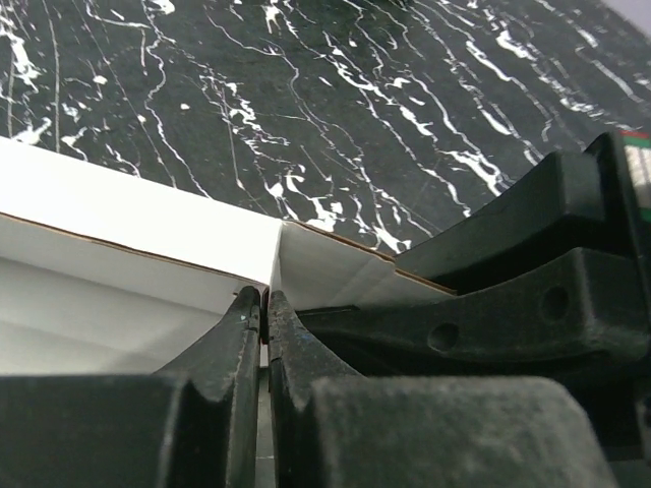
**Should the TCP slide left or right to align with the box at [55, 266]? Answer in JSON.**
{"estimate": "left"}

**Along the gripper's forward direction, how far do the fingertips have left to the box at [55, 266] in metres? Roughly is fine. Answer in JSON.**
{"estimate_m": 0.02}

